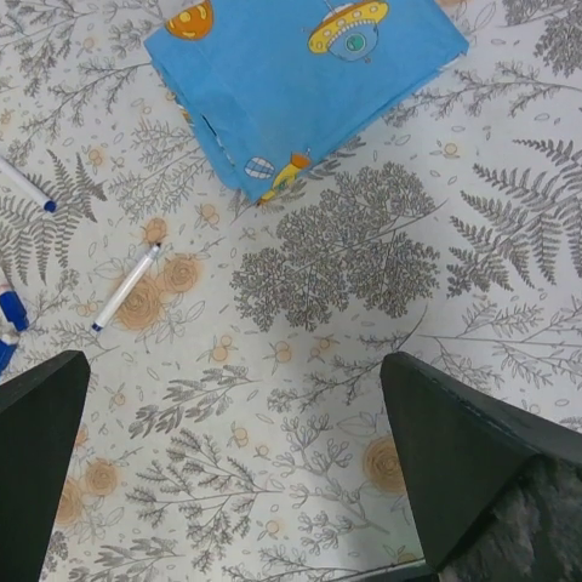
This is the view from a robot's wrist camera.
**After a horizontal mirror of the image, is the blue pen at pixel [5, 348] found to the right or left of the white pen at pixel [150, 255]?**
Right

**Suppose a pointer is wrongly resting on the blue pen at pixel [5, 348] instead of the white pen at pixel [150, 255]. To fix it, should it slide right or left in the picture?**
Right

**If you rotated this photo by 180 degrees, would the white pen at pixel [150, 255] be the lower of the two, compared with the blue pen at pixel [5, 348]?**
Yes

